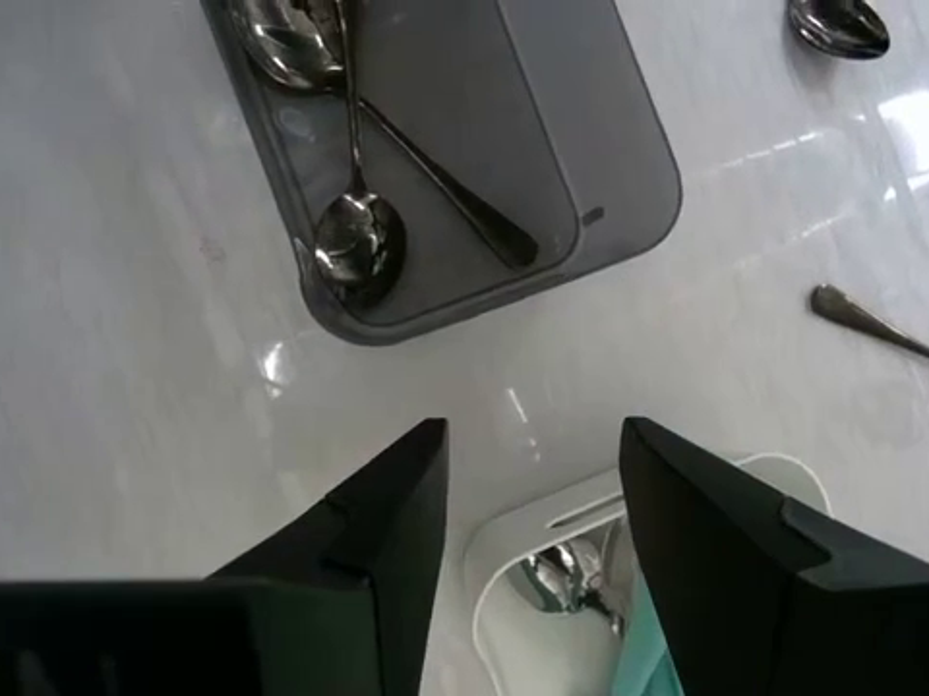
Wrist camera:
> Vertically, in the tool's frame, how far is it from the tool tip's line to the grey tray near (457,155), in centimeters? Number only. Count down as positive.
-3.6
> L/R offset to the grey tray near (457,155) from the tips, in centimeters? Number only. Count right as positive.
-2.7
> What distance along the pointing axis separates the jaws from the grey tray near (457,155), in centimeters? Number only.
21.0
